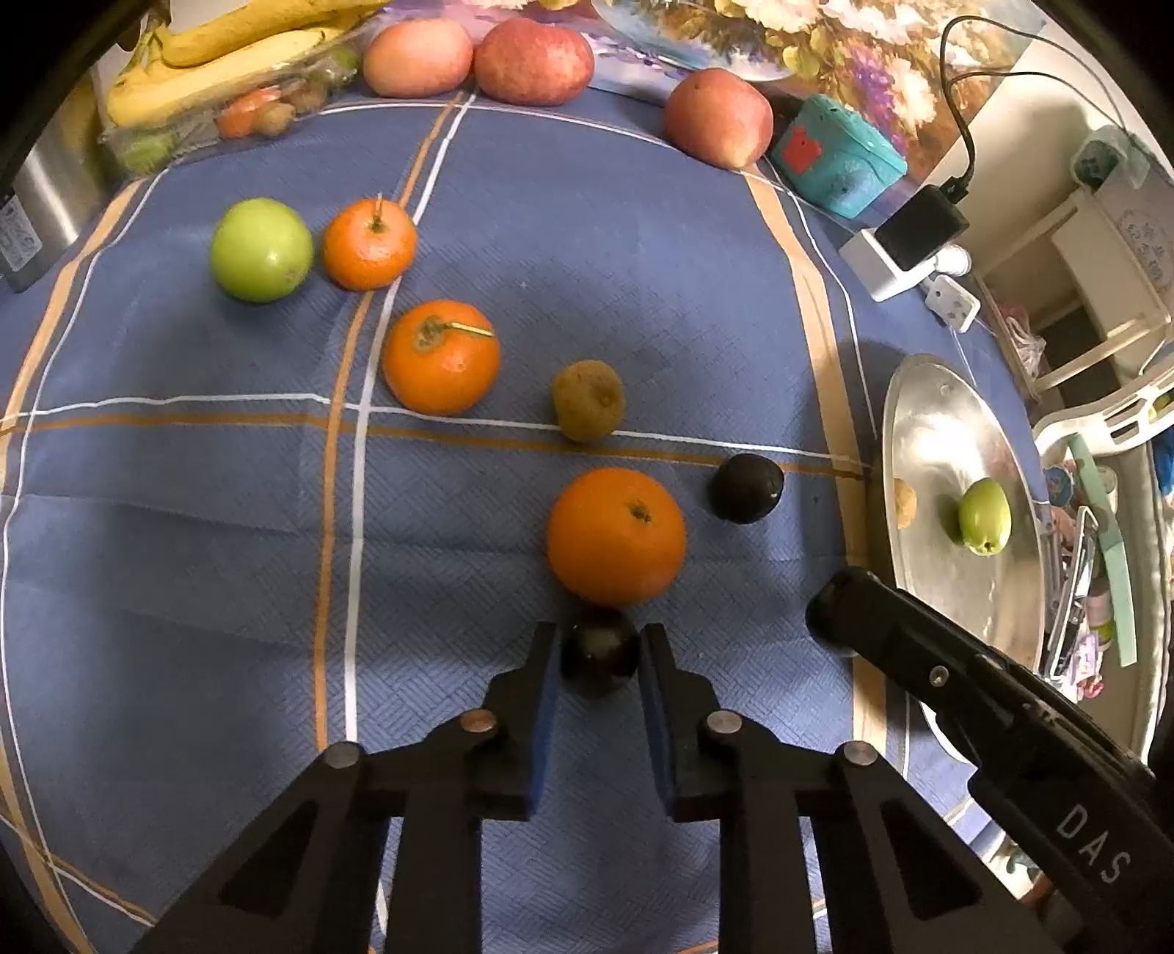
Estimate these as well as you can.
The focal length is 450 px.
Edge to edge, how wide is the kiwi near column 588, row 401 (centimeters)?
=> 2.4 centimeters
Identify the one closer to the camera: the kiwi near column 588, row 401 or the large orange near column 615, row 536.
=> the large orange
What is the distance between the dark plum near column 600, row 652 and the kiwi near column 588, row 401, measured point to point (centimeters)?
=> 7.5 centimeters
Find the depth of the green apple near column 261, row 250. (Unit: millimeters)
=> 104 millimeters
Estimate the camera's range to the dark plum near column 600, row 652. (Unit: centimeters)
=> 11.8 centimeters
